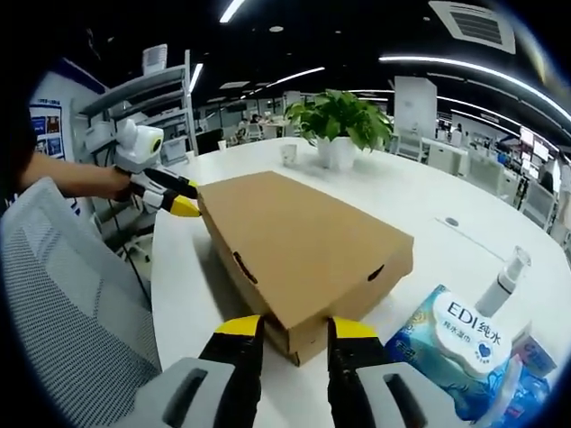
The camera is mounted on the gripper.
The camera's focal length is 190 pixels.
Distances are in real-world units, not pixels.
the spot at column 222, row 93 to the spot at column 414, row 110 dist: 604.3 cm
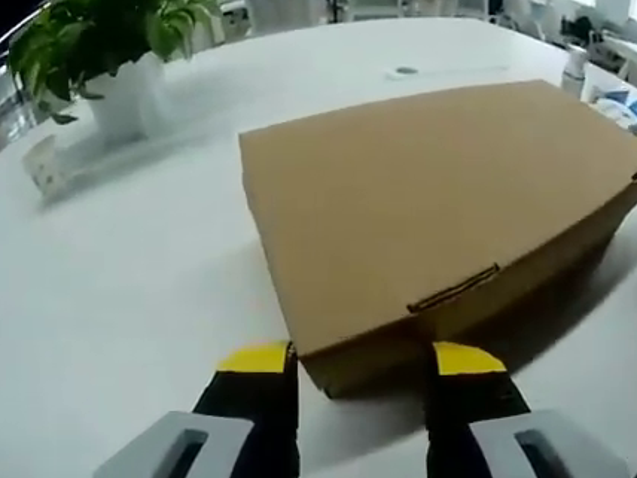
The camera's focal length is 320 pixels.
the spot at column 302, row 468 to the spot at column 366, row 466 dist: 3.5 cm
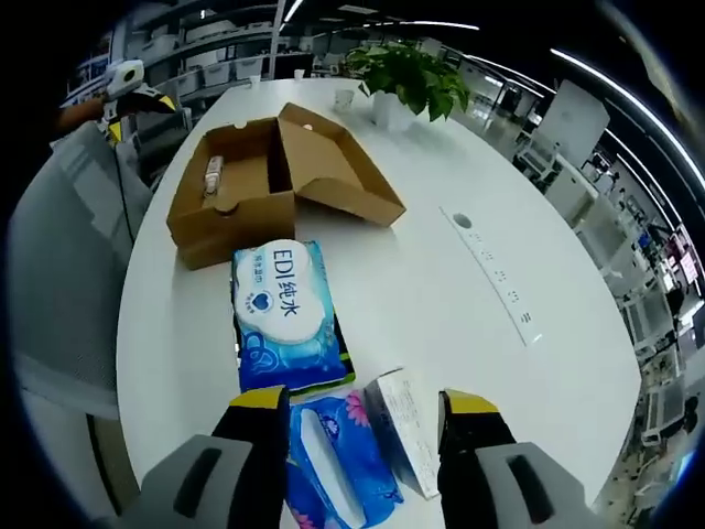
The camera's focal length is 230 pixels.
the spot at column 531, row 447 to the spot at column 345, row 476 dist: 13.7 cm
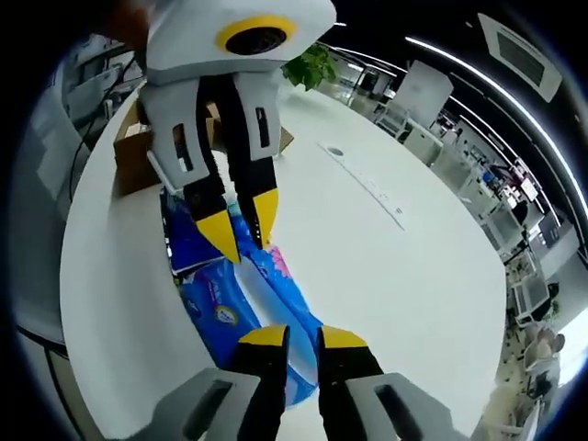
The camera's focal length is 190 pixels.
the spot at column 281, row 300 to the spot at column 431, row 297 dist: 26.5 cm
